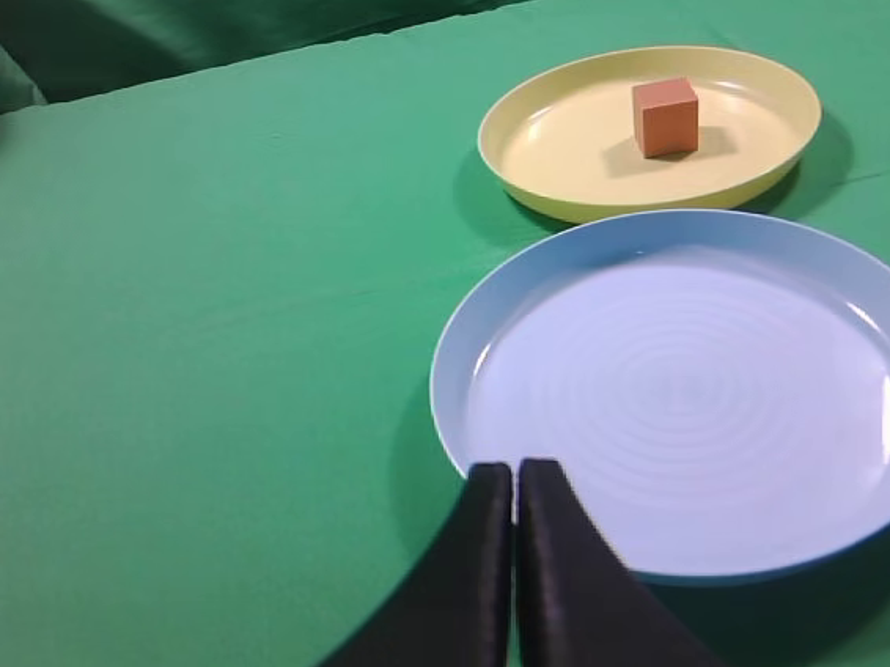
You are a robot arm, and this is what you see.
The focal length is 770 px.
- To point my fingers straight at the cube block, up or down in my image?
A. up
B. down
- A
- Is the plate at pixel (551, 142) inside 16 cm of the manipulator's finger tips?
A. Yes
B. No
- B
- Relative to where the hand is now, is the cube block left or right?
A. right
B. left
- A
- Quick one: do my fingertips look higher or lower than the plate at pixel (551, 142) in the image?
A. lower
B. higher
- A
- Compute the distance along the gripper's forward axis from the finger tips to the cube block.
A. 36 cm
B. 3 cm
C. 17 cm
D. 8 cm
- A
